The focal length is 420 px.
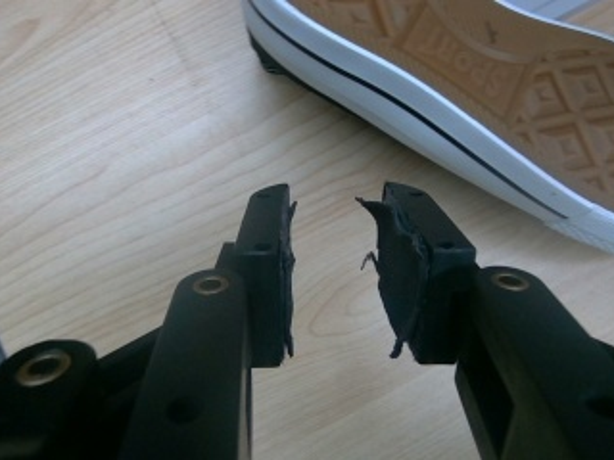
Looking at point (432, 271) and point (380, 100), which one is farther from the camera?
point (380, 100)

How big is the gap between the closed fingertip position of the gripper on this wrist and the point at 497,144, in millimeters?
85

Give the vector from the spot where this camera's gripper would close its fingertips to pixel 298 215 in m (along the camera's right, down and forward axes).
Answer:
(-0.010, -0.003, 0.118)

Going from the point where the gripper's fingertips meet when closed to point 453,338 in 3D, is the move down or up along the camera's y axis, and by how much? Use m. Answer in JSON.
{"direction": "down", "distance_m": 0.027}

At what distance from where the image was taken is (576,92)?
0.168 m

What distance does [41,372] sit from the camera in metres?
0.061

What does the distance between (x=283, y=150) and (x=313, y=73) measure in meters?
0.066

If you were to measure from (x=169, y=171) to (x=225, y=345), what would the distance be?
18.2 cm

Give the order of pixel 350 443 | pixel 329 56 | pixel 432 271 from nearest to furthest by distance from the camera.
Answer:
pixel 432 271 → pixel 329 56 → pixel 350 443

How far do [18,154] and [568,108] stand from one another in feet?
0.889

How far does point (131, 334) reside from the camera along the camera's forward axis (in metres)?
0.219

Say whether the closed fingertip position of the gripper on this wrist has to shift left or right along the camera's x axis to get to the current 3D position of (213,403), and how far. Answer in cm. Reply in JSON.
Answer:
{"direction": "left", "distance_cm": 1.7}

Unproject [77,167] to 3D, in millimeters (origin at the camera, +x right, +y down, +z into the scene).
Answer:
(-125, -34, 227)

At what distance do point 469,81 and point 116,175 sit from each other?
181 mm

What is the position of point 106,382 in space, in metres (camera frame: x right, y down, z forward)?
(-0.033, 0.025, 0.068)

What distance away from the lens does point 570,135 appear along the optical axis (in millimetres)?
163

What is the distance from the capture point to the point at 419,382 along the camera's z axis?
8.56 inches

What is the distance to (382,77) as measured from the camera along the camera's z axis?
0.504 ft

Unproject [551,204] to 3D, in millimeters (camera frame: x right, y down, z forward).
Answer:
(96, -10, 162)

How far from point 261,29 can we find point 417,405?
0.637 ft

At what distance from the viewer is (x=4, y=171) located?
0.743 ft

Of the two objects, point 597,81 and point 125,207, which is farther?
point 125,207

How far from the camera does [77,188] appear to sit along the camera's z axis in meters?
0.226

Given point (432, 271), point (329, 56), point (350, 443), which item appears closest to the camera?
point (432, 271)

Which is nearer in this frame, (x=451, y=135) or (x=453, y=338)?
(x=453, y=338)

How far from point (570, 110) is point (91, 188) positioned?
0.763 feet

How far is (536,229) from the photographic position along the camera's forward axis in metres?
0.225
